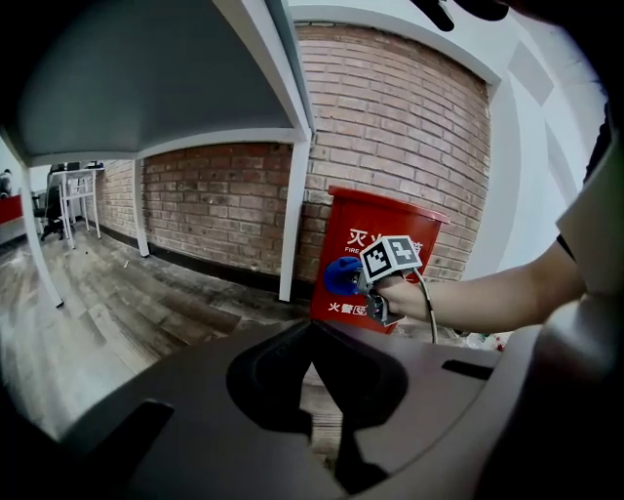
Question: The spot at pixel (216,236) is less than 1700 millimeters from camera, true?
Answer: yes

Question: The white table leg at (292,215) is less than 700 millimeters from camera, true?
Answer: yes

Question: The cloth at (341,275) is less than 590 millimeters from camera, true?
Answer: yes

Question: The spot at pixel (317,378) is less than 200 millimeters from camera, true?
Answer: no

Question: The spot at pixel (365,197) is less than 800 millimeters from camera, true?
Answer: yes

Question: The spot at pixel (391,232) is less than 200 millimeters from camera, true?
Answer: no

